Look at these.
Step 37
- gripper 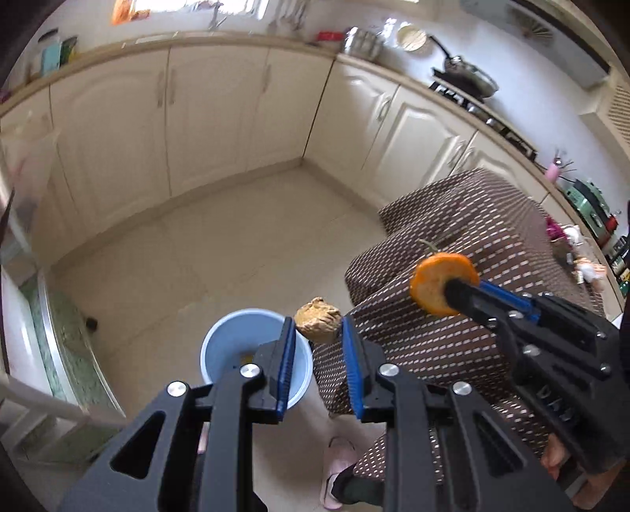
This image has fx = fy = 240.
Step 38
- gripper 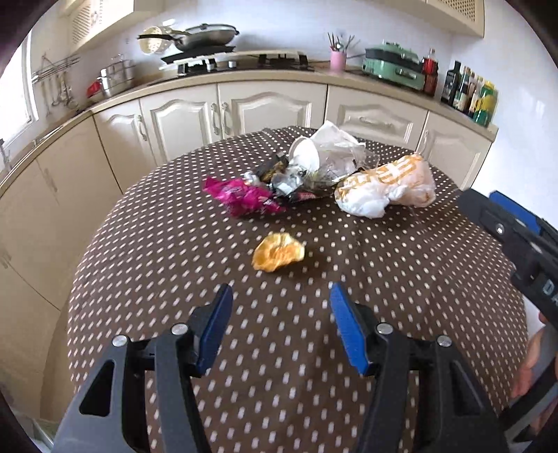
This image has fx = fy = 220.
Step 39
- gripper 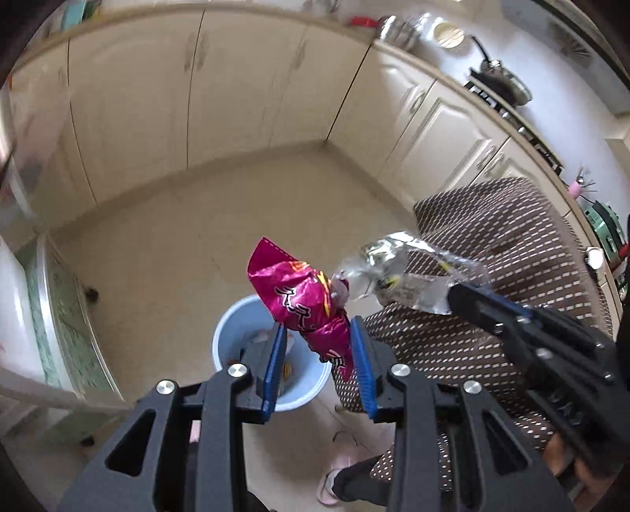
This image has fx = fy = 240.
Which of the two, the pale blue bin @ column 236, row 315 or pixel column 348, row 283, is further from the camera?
The pale blue bin @ column 236, row 315
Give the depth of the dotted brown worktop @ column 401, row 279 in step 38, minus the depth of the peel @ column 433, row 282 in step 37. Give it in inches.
1.3 in
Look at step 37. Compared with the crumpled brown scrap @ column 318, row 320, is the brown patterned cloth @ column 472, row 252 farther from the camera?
Yes
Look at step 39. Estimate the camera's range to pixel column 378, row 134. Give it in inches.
Approx. 44.1 in
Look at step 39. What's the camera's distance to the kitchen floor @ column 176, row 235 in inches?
Approx. 31.1 in
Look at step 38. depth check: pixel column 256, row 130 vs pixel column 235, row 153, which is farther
Pixel column 256, row 130
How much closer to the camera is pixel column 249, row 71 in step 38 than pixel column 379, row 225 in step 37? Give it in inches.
29.0 in
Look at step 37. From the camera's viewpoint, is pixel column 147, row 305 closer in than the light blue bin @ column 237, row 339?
No
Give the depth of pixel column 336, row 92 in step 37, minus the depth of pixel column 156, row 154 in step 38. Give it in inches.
6.6 in
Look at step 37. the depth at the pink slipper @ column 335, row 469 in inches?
Approx. 19.6 in
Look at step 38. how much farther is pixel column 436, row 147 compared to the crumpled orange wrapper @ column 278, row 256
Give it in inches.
Approx. 20.0 in
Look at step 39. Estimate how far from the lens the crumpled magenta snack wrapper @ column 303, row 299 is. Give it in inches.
Approx. 4.6 in
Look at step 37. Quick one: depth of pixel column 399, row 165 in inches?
Approx. 42.2 in
